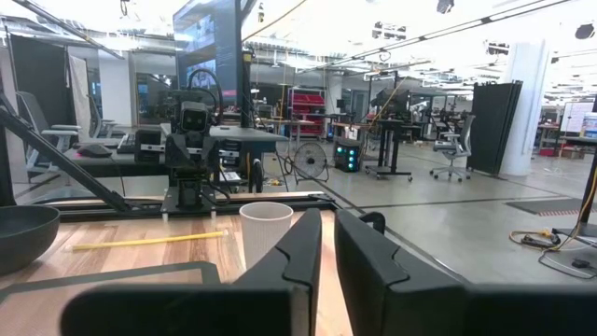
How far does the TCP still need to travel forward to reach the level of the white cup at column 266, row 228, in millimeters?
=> about 277 millimeters
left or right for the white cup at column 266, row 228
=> left
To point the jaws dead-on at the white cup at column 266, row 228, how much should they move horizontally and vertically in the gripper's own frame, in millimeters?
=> left 58 millimeters, then down 174 millimeters
